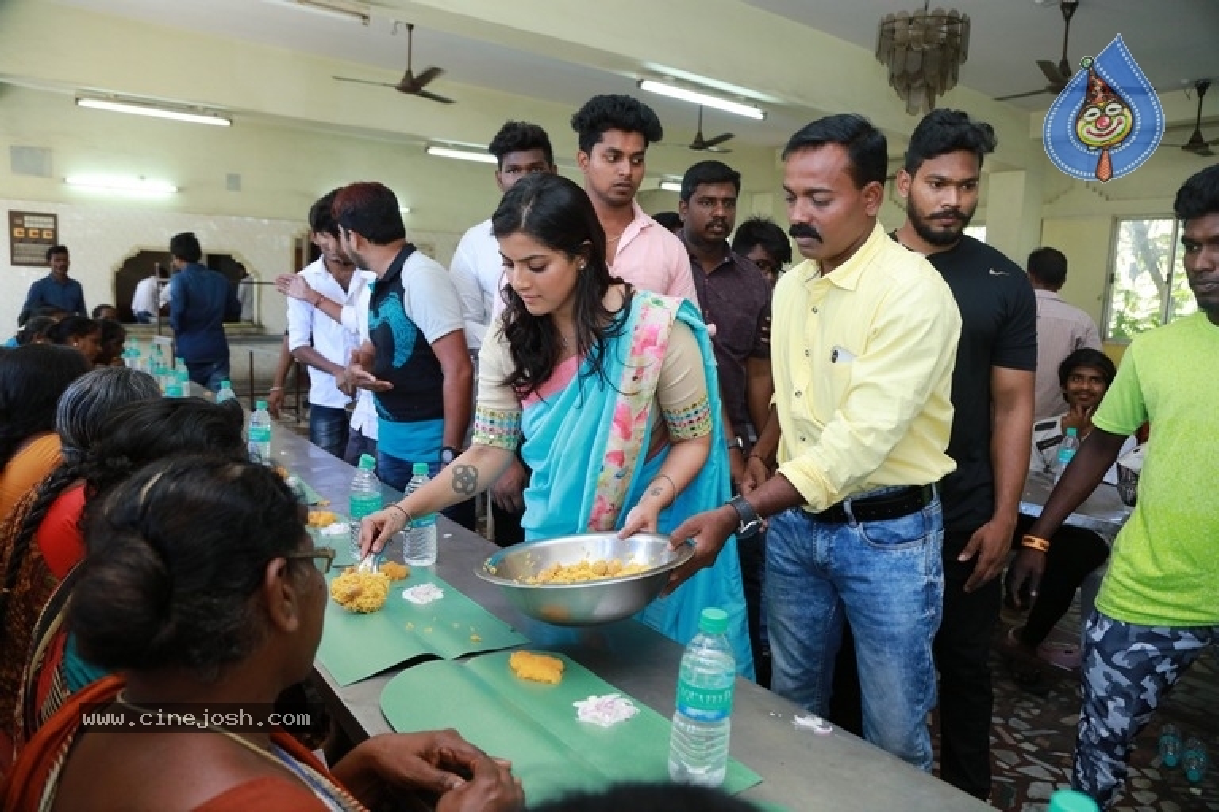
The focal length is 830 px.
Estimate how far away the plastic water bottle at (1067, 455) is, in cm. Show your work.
Endpoints: (1076, 428), (1053, 481)
Physical size ≈ 24.8 cm
Size in the image = √((1076 − 1053)² + (481 − 428)²) = 58 px
Distance = focal length × physical size ÷ size in the image = 830 × 24.8 ÷ 58 = 354.9 cm
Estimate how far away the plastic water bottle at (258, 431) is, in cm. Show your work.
Endpoints: (261, 399), (258, 461)
Physical size ≈ 25.8 cm
Size in the image = √((261 − 258)² + (461 − 399)²) = 62 px
Distance = focal length × physical size ÷ size in the image = 830 × 25.8 ÷ 62 = 345.4 cm
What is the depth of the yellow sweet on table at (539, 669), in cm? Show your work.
Endpoints: (508, 661), (565, 669)
Physical size ≈ 10.2 cm
Size in the image = √((565 − 508)² + (669 − 661)²) = 58 px
Distance = focal length × physical size ÷ size in the image = 830 × 10.2 ÷ 58 = 146.0 cm
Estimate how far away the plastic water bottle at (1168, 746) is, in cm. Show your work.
Endpoints: (1169, 723), (1169, 768)
Physical size ≈ 14.8 cm
Size in the image = 768 − 723 = 45 px
Distance = focal length × physical size ÷ size in the image = 830 × 14.8 ÷ 45 = 273.0 cm
